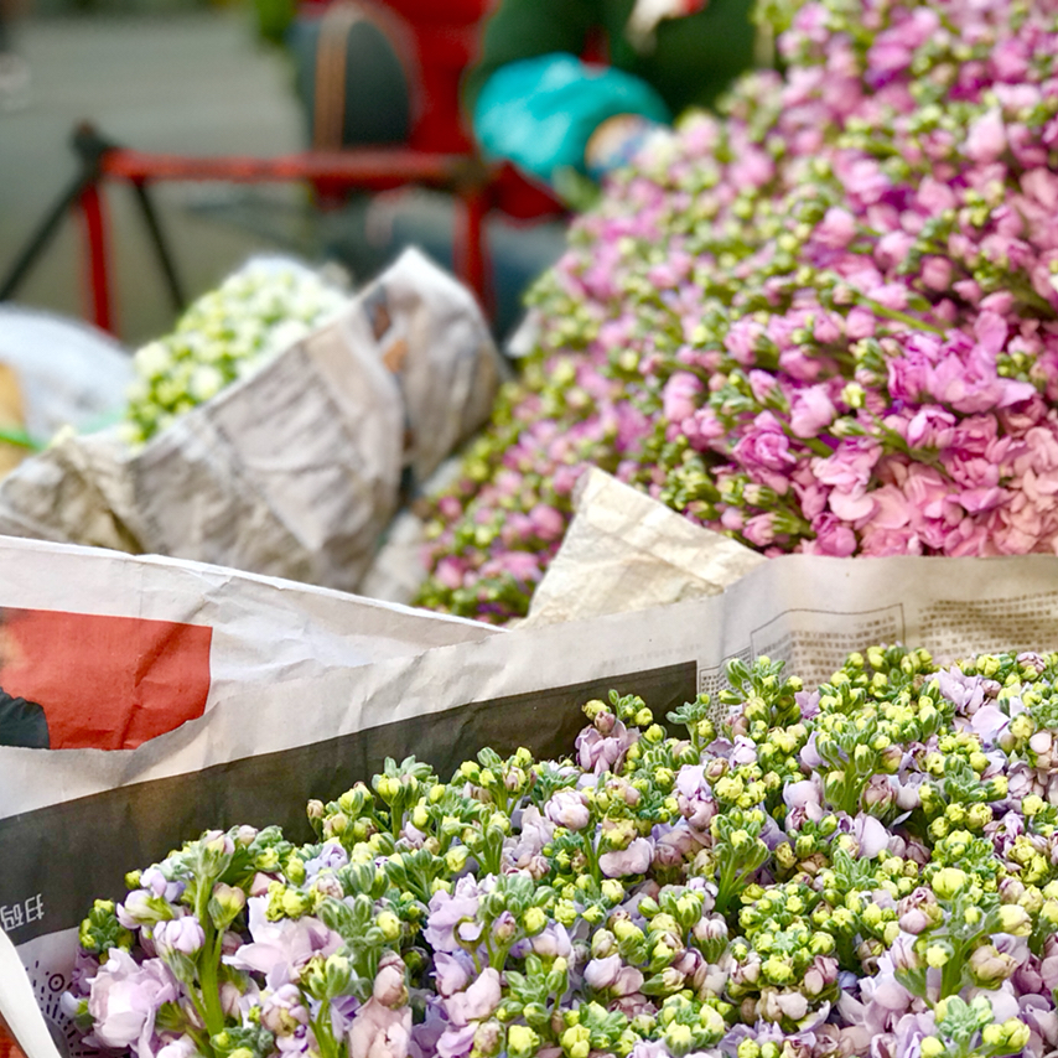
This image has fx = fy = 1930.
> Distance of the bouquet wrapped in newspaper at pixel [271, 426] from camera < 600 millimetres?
No
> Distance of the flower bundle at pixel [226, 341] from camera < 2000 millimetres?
Yes
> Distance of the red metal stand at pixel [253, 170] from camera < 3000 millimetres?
Yes
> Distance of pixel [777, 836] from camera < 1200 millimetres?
Yes
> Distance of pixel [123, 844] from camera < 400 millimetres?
No
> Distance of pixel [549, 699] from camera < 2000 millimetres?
Yes
